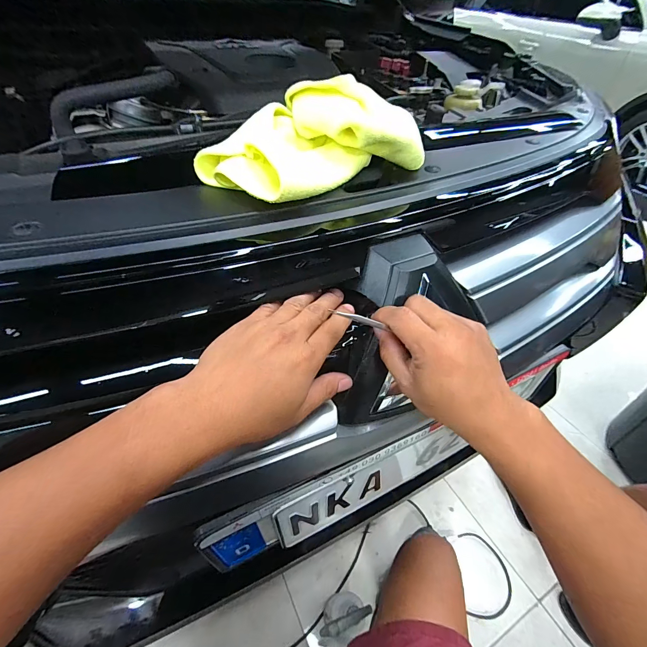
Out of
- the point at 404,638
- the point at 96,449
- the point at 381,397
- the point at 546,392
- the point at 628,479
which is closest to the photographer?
the point at 96,449

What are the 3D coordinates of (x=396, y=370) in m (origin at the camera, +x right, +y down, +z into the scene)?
(0.060, 0.039, 0.266)

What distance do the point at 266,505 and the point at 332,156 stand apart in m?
0.368

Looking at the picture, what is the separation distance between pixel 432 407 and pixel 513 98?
712mm

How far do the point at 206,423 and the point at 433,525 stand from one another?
1.064m

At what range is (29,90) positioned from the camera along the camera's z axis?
0.807 meters

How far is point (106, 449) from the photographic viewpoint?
18.5 centimetres

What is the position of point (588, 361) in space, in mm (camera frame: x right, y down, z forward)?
(1157, 165, 1409)

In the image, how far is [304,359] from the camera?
0.774 ft

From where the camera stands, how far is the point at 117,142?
404 mm

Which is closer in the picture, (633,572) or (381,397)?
(633,572)

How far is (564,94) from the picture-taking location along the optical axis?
0.600 meters

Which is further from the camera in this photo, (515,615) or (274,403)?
(515,615)

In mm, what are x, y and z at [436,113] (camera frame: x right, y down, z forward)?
(197, -365, 560)

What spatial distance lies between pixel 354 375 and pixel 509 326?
1.165 ft

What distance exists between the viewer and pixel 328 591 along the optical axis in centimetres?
88.1

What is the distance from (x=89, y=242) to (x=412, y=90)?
666mm

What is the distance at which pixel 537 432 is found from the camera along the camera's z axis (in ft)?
0.787

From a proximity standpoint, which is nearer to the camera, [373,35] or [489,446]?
[489,446]

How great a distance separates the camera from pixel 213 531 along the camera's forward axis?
29.5cm

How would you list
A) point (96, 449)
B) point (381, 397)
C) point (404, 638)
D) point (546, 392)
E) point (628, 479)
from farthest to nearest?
1. point (628, 479)
2. point (546, 392)
3. point (404, 638)
4. point (381, 397)
5. point (96, 449)

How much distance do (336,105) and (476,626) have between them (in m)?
1.196

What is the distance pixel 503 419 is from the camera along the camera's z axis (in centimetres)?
24.0
